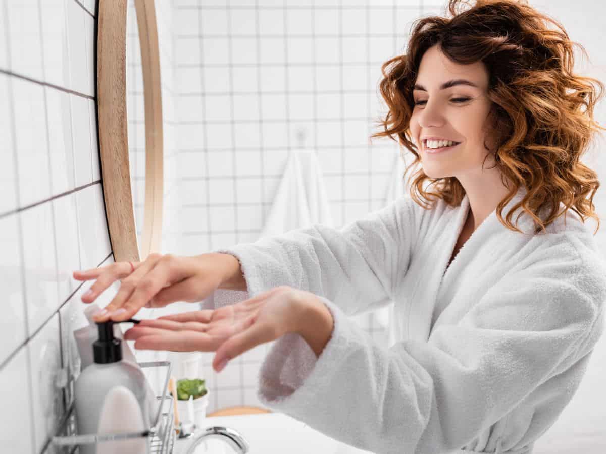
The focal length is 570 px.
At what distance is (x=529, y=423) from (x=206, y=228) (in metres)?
1.49

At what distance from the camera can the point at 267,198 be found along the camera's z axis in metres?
2.23

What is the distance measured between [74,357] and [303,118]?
1694 millimetres

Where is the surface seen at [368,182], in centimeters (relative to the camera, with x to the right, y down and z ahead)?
(27, -18, 229)

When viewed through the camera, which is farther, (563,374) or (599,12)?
(599,12)

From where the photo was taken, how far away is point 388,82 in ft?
4.06

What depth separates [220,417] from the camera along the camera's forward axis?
1.75 meters

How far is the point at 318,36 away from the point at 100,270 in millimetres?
1757

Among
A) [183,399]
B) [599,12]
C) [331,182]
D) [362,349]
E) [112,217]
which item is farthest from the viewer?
[331,182]

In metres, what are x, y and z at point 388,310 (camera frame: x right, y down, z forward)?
(0.33, 0.33, 2.21)

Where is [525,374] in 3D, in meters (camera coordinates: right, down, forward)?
(0.32, 0.21, 0.81)

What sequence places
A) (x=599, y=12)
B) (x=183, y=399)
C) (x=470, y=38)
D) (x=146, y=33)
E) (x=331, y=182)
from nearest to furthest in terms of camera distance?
(x=470, y=38) → (x=146, y=33) → (x=183, y=399) → (x=599, y=12) → (x=331, y=182)

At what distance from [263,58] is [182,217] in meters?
0.69

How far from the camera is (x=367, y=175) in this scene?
7.50 feet

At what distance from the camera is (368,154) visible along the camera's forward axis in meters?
2.27

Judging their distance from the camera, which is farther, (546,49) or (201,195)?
(201,195)

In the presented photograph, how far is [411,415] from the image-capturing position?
714 mm

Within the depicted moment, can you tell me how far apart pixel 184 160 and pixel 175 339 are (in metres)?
1.70

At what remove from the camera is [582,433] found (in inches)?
78.5

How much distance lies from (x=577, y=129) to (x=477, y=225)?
25 centimetres

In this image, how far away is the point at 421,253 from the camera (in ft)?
3.96

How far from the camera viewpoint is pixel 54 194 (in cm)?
58

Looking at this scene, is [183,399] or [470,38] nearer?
[470,38]
